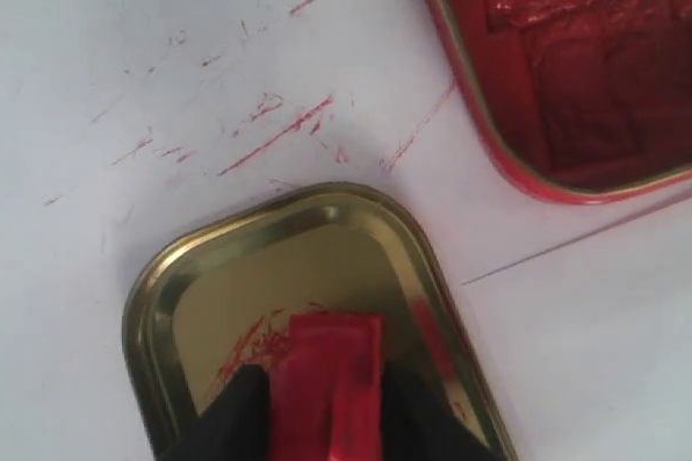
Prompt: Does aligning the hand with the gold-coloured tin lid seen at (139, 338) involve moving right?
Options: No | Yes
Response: No

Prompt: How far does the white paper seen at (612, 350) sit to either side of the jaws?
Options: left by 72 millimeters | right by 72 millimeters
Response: right by 72 millimeters

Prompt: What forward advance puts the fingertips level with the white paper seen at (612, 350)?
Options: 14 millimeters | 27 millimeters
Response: 27 millimeters

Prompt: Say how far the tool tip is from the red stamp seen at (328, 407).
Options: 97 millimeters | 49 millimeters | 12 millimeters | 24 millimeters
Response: 12 millimeters

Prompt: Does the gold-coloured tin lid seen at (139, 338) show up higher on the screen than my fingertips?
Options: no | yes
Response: yes

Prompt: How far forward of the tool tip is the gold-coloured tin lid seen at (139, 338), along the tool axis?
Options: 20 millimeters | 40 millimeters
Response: 40 millimeters

